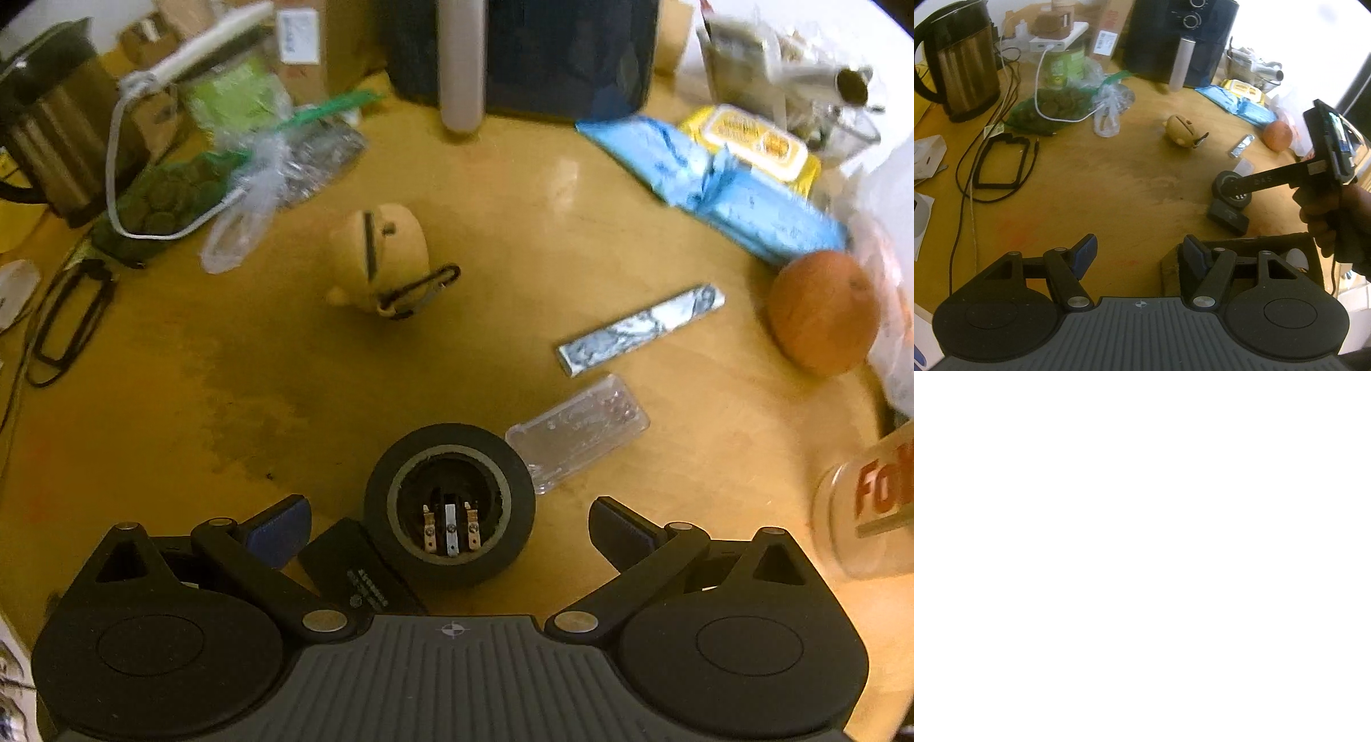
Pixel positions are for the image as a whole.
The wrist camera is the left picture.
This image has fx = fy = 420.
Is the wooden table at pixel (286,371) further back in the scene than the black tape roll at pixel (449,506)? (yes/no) yes
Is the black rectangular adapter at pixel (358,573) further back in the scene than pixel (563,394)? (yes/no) no
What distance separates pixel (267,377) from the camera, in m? 0.229
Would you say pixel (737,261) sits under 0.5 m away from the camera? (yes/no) yes
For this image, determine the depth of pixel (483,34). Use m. 0.207
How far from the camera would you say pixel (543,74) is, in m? 0.268
